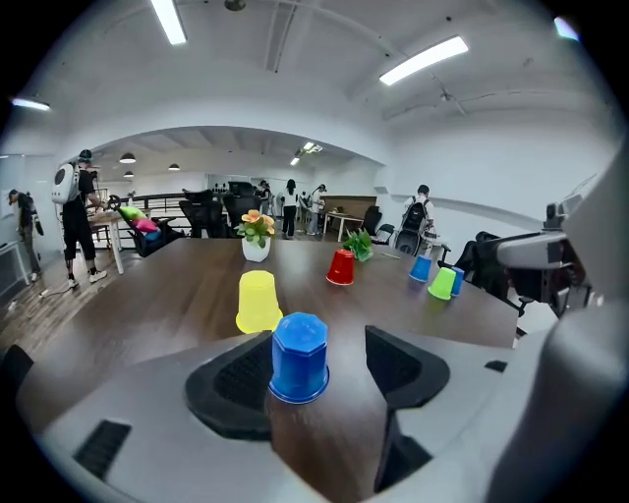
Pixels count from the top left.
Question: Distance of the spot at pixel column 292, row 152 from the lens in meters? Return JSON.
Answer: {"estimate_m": 4.53}

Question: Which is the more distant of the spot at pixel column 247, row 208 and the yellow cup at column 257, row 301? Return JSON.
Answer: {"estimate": "spot at pixel column 247, row 208"}

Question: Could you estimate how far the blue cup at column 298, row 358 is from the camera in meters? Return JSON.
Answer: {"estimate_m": 0.10}

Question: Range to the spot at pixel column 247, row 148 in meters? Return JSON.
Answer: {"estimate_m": 3.95}

